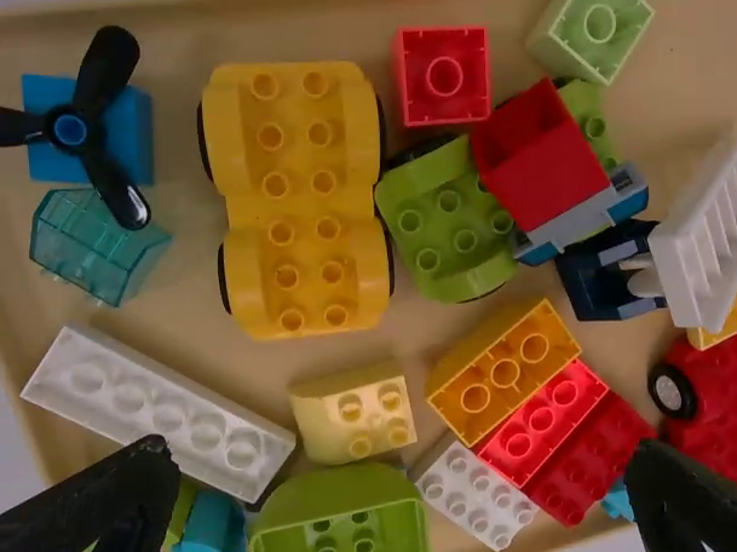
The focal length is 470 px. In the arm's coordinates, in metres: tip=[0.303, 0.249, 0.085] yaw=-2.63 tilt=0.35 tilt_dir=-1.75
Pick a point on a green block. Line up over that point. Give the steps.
Green block: pixel (339, 529)
Going straight down, the gripper lands at: (345, 338)
Offset right in the image: about -0.006 m
Offset up in the image: about -0.087 m
Image right, in the arm's axes = (cos(yaw), sin(yaw)) = (cos(-2.63), sin(-2.63)) = (-0.872, -0.490)
Image up, in the arm's axes = (-sin(yaw), cos(yaw)) = (0.490, -0.872)
Move = offset right * image right + offset up * image up = -0.006 * (-0.872, -0.490) + (-0.087) * (0.490, -0.872) = (-0.037, 0.079) m
Target = tip + move = (0.303, 0.249) + (-0.037, 0.079) = (0.266, 0.328) m
Distance to move = sqrt((-0.037)^2 + 0.079^2) = 0.087 m
Lined up before the move (within 0.02 m)? 0.087 >= 0.02, so no
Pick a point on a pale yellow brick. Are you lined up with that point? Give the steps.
Pale yellow brick: pixel (353, 413)
Going straight down, the gripper lands at: (345, 338)
Offset right in the image: about 0.002 m
Offset up in the image: about -0.033 m
Image right, in the arm's axes = (cos(yaw), sin(yaw)) = (cos(-2.63), sin(-2.63)) = (-0.872, -0.490)
Image up, in the arm's axes = (-sin(yaw), cos(yaw)) = (0.490, -0.872)
Move = offset right * image right + offset up * image up = 0.002 * (-0.872, -0.490) + (-0.033) * (0.490, -0.872) = (-0.018, 0.028) m
Target = tip + move = (0.303, 0.249) + (-0.018, 0.028) = (0.285, 0.277) m
Distance to move = sqrt((-0.018)^2 + 0.028^2) = 0.033 m
Lined up (within 0.02 m)? 0.033 >= 0.02, so no
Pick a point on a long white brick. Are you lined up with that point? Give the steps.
Long white brick: pixel (159, 410)
Going straight down, the gripper lands at: (345, 338)
Offset right in the image: about -0.072 m
Offset up in the image: about -0.026 m
Image right, in the arm's axes = (cos(yaw), sin(yaw)) = (cos(-2.63), sin(-2.63)) = (-0.872, -0.490)
Image up, in the arm's axes = (-sin(yaw), cos(yaw)) = (0.490, -0.872)
Move = offset right * image right + offset up * image up = -0.072 * (-0.872, -0.490) + (-0.026) * (0.490, -0.872) = (0.050, 0.058) m
Target = tip + move = (0.303, 0.249) + (0.050, 0.058) = (0.353, 0.307) m
Distance to move = sqrt(0.050^2 + 0.058^2) = 0.077 m
Lined up (within 0.02 m)? 0.077 >= 0.02, so no
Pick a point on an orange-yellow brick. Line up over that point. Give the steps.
Orange-yellow brick: pixel (502, 373)
Going straight down, the gripper lands at: (345, 338)
Offset right in the image: about 0.067 m
Offset up in the image: about -0.022 m
Image right, in the arm's axes = (cos(yaw), sin(yaw)) = (cos(-2.63), sin(-2.63)) = (-0.872, -0.490)
Image up, in the arm's axes = (-sin(yaw), cos(yaw)) = (0.490, -0.872)
Move = offset right * image right + offset up * image up = 0.067 * (-0.872, -0.490) + (-0.022) * (0.490, -0.872) = (-0.069, -0.014) m
Target = tip + move = (0.303, 0.249) + (-0.069, -0.014) = (0.234, 0.235) m
Distance to move = sqrt((-0.069)^2 + (-0.014)^2) = 0.070 m
Lined up before the move (within 0.02 m)? 0.070 >= 0.02, so no
